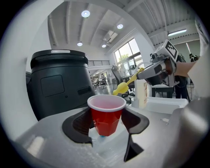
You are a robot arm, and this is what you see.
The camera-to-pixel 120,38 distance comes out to 152 inches.
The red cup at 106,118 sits 3 inches from the camera.
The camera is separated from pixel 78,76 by 14 inches.
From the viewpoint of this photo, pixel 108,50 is 228 inches away.
